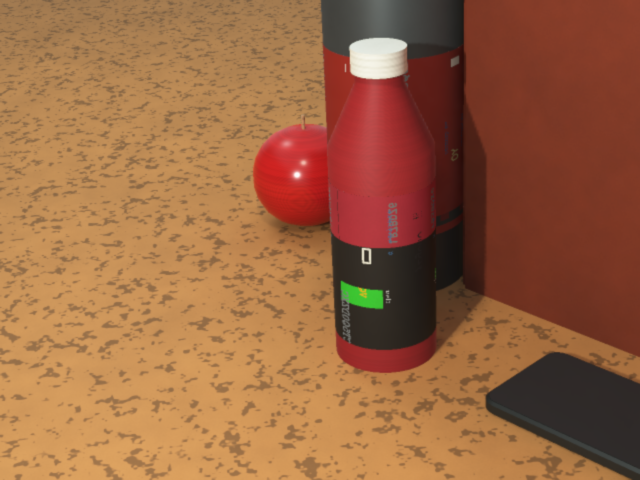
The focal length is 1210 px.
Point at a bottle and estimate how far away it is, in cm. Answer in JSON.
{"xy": [382, 217], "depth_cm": 64.2}
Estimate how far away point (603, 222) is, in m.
0.673
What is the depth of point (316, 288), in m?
0.780
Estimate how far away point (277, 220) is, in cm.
87.9
